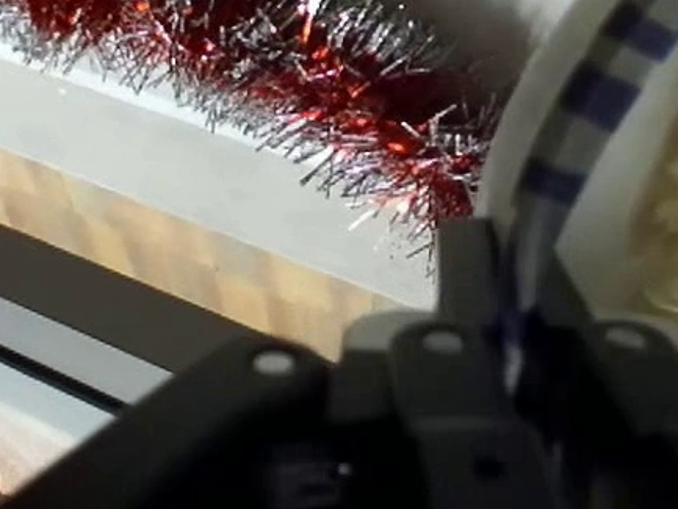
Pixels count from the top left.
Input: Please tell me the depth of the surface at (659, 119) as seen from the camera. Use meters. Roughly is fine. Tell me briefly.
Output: The surface at (659, 119) sits 0.18 metres from the camera.
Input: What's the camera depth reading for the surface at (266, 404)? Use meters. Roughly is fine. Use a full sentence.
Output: The distance between the camera and the surface at (266, 404) comes out to 0.12 metres.
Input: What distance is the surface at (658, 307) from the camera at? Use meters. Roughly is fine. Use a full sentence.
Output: The camera sees the surface at (658, 307) at a depth of 0.19 metres.
